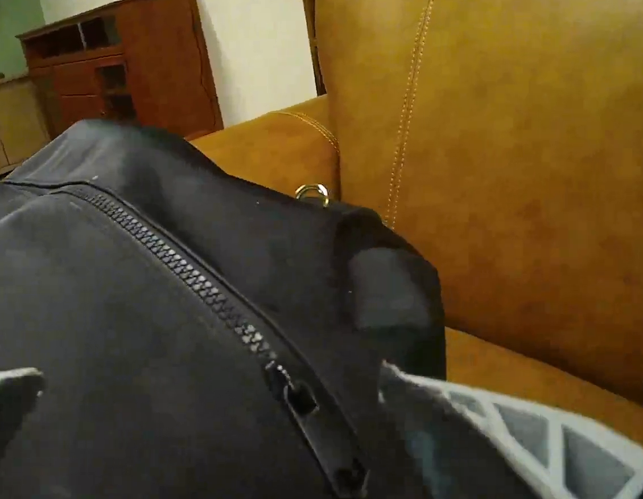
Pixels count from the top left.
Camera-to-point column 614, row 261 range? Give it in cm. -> 48.1 cm
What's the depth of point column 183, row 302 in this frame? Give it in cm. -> 17.9 cm
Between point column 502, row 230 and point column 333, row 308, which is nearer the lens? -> Point column 333, row 308
